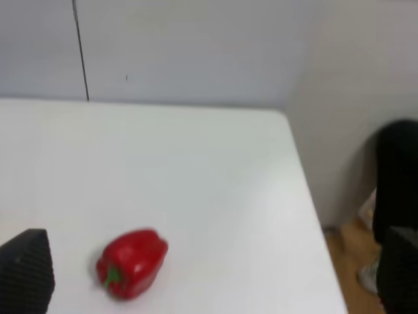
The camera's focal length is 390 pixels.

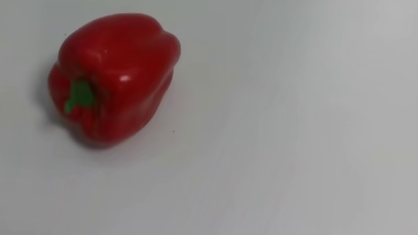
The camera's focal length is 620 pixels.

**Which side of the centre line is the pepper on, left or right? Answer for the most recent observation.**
Left.

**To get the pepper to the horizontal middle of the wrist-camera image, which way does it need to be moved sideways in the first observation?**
Right.

